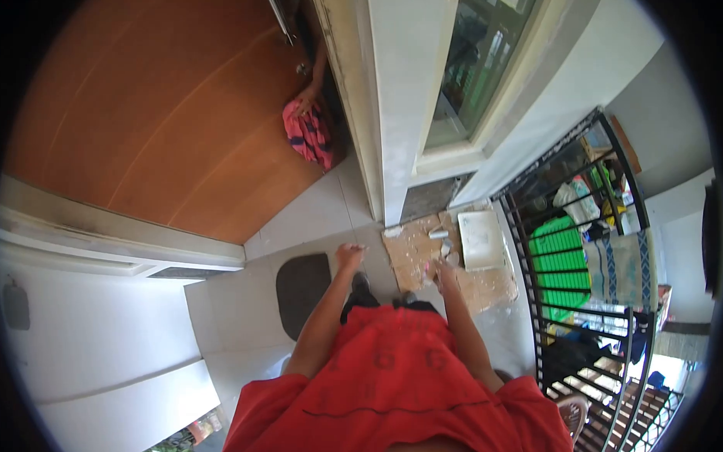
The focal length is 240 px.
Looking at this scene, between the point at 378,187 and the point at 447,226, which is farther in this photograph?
the point at 447,226

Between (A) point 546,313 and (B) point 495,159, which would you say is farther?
(A) point 546,313

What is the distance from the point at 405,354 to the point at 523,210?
5.450 ft

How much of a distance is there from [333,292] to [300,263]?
3.143 ft

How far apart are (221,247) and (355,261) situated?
3.752 ft

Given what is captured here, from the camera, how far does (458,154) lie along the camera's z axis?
72.9 cm

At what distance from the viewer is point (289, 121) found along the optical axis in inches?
32.25

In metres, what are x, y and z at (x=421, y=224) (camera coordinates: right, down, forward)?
(0.359, -0.011, 1.404)

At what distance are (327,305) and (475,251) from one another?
1109mm

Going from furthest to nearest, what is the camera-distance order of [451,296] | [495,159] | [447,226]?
[447,226]
[495,159]
[451,296]

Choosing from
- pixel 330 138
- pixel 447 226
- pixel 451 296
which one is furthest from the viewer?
pixel 447 226

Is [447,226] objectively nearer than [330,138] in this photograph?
No

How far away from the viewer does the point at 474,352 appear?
38.0cm

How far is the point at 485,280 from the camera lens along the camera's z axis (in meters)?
1.278

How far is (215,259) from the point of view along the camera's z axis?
123.0 centimetres

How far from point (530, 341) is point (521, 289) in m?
0.429

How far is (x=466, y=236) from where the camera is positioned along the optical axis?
52.33 inches

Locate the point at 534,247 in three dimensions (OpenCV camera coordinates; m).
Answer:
(1.106, 0.121, 1.219)

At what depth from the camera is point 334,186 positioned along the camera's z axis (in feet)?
4.708

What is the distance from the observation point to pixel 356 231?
4.705 feet

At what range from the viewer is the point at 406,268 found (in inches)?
53.50

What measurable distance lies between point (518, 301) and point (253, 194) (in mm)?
1694

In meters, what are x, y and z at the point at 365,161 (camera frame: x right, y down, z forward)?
(0.010, -0.181, 0.647)
